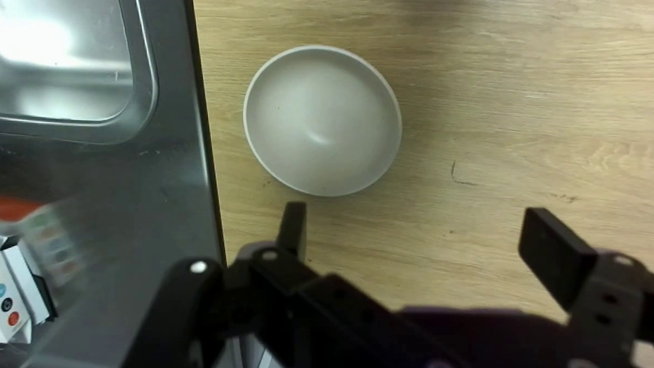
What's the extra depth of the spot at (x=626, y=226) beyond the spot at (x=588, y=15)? 3.8 inches
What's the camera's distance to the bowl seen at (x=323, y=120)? 16.6 inches
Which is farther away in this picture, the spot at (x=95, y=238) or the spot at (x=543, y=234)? the spot at (x=95, y=238)
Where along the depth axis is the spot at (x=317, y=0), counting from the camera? 14.5 inches
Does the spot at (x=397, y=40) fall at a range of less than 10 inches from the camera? no
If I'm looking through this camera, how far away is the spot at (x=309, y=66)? 15.1 inches
